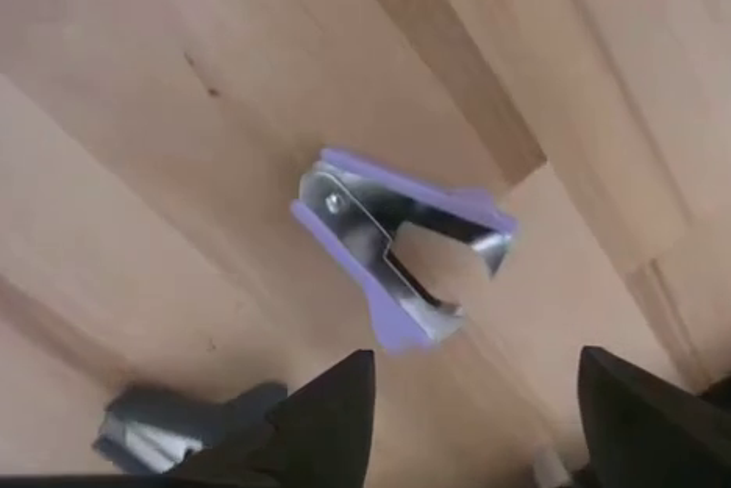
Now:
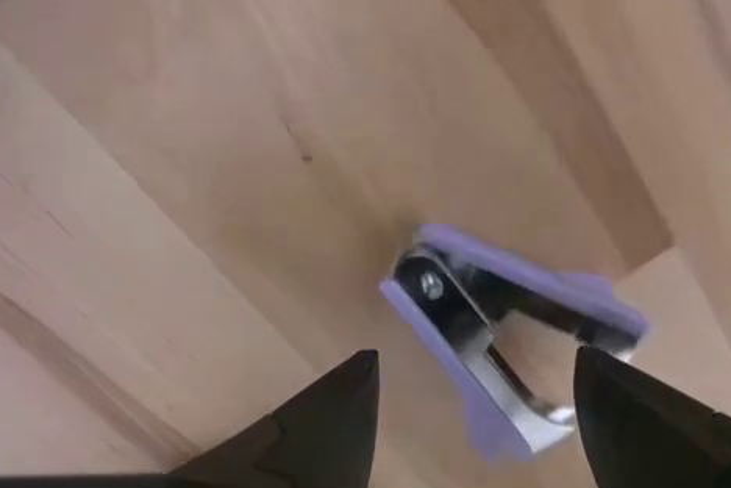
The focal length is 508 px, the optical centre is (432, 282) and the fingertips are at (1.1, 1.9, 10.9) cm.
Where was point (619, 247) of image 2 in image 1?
[499, 165]
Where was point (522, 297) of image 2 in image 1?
[414, 210]
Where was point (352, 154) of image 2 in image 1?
[256, 89]
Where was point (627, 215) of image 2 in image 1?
[503, 136]
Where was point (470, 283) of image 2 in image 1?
[368, 199]
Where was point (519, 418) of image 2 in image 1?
[420, 315]
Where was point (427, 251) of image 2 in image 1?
[327, 172]
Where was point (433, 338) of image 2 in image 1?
[338, 249]
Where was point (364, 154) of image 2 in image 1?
[266, 87]
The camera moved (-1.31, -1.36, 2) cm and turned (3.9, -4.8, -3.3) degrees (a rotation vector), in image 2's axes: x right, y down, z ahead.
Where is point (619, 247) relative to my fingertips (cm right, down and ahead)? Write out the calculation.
Same point in image 1: (499, 165)
Lens distortion: small
Corrected for the turn = (499, 165) rotated by (-3.9, 4.8, 3.3) degrees = (547, 205)
Shift in x = 547 - 619 = -72 px
Pixels from centre = 547 - 432 = 115 px
Depth = (focal length * move right - pixels from centre * move ahead) / shift = (508 * (-1.31) - 115 * 2) / (-72) = (-665.48 - 230) / (-72) = -895.48 / (-72) = 12.4 cm
Right of the camera = (x - centre x) * depth / focal length = (619 - 432) * 12.4 / 508 = 4.6 cm
Down from the camera = (y - centre y) * depth / focal length = (247 - 282) * 12.4 / 508 = -0.9 cm
Offset = (right, down, depth) - fingertips = (4.6, -0.9, 12.4) - (1.1, 1.9, 10.9) = (3.5, -2.8, 1.5) cm
Between the fingers? no
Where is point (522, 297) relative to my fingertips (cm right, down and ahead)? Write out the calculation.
Same point in image 1: (414, 210)
Lens distortion: small
Corrected for the turn = (414, 210) rotated by (-3.9, 4.8, 3.3) degrees = (460, 245)
Shift in x = 460 - 522 = -62 px
Pixels from centre = 460 - 432 = 28 px
Depth = (focal length * move right - pixels from centre * move ahead) / shift = (508 * (-1.31) - 28 * 2) / (-62) = (-665.48 - 56) / (-62) = -721.48 / (-62) = 11.6 cm
Right of the camera = (x - centre x) * depth / focal length = (522 - 432) * 11.6 / 508 = 2.1 cm
Down from the camera = (y - centre y) * depth / focal length = (297 - 282) * 11.6 / 508 = 0.3 cm
Offset = (right, down, depth) - fingertips = (2.1, 0.3, 11.6) - (1.1, 1.9, 10.9) = (1.0, -1.6, 0.7) cm
Between the fingers? maybe
